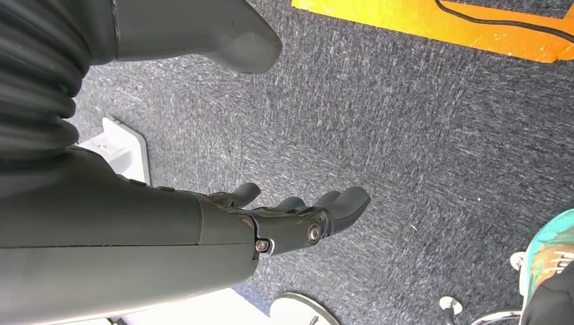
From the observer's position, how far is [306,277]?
1.128m

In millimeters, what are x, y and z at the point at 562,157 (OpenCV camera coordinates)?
(535, -17, 559)

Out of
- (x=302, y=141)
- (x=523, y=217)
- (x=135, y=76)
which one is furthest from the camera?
(x=135, y=76)

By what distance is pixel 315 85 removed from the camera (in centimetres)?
79.6

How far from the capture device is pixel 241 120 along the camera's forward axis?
39.46 inches

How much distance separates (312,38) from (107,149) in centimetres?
118.8

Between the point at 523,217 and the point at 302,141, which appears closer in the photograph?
the point at 523,217

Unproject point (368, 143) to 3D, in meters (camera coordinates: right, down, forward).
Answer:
(0.219, -0.062, 0.774)

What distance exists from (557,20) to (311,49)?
483mm

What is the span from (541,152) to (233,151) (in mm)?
873

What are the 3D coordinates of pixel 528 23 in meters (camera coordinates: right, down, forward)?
(0.434, -0.256, 0.517)

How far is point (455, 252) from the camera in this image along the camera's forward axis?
0.754m

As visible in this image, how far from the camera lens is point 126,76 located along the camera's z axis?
1.301m

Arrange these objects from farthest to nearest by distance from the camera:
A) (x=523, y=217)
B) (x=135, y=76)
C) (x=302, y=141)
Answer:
(x=135, y=76)
(x=302, y=141)
(x=523, y=217)

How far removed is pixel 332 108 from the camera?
79.3cm

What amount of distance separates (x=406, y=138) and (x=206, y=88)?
2.283 feet

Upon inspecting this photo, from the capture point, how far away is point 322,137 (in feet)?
2.776

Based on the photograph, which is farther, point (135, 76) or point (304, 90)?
point (135, 76)

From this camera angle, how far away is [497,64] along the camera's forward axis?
22.03 inches

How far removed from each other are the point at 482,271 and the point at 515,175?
274 millimetres

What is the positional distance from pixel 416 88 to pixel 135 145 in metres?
1.283

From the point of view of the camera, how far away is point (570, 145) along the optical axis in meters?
0.547

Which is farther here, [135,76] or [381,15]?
[135,76]
